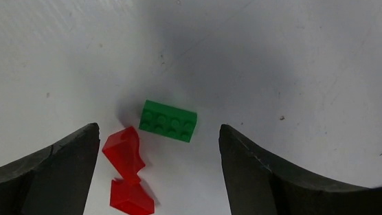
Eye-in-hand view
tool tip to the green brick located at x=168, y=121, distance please It's 0.4 inches.
